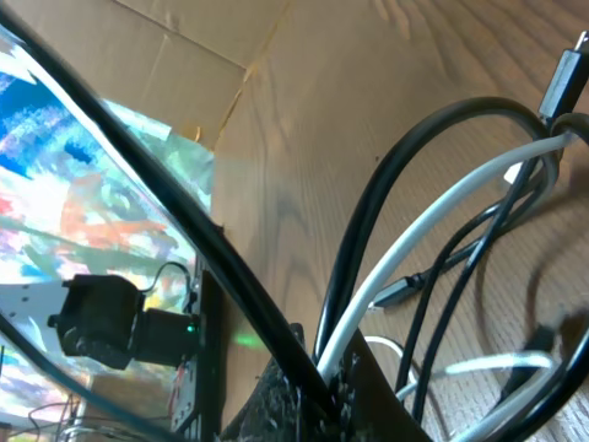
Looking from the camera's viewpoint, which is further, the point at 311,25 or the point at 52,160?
the point at 52,160

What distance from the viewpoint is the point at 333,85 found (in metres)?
0.442

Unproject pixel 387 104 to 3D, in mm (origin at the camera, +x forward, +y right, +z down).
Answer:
(330, 78, -97)

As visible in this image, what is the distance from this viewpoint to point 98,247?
114.1cm

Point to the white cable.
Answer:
(439,215)

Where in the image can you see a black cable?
[374, 190]

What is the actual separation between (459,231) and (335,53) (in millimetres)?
336

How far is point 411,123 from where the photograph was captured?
0.947 feet

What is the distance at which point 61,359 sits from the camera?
40.2cm

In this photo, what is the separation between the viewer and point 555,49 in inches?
7.82

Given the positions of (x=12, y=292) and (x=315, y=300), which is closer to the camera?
(x=315, y=300)

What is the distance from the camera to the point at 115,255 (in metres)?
1.171

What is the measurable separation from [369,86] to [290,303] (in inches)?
8.43

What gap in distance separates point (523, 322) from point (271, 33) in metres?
0.788

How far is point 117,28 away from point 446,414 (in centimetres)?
85.6

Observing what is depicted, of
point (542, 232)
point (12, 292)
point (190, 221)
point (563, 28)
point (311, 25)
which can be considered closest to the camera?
point (190, 221)

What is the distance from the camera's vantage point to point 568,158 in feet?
0.571

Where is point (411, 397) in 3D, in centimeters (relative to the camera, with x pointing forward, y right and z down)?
(20.7, 6.2, 9.3)

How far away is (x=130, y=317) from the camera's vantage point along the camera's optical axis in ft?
1.452
